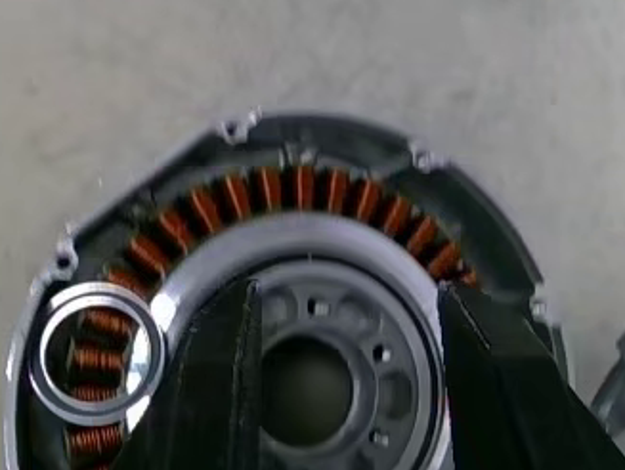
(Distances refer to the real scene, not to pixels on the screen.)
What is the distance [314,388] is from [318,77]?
6.0cm

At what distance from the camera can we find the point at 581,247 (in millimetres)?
161

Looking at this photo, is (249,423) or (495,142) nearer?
(249,423)

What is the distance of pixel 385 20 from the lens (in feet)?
0.51

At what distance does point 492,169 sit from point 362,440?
0.07m

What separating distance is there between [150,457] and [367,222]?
2.63 inches

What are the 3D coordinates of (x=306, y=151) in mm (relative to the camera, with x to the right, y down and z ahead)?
(-1, -14, 127)

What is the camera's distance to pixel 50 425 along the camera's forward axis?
112 mm

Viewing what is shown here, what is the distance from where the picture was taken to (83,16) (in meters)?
0.13

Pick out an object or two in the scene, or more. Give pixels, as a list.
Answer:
- small loose silver ring (104,352)
- motor housing (278,367)

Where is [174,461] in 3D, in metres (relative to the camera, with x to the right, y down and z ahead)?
(-0.012, 0.020, 0.067)

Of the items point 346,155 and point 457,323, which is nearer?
point 457,323

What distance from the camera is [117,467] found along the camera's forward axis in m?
0.07

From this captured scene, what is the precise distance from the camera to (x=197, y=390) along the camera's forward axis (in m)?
0.08

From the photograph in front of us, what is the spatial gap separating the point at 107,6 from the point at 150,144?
0.03 meters

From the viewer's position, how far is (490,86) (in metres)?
0.16

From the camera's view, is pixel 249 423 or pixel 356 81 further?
pixel 356 81

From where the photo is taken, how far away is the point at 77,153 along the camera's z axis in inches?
4.95
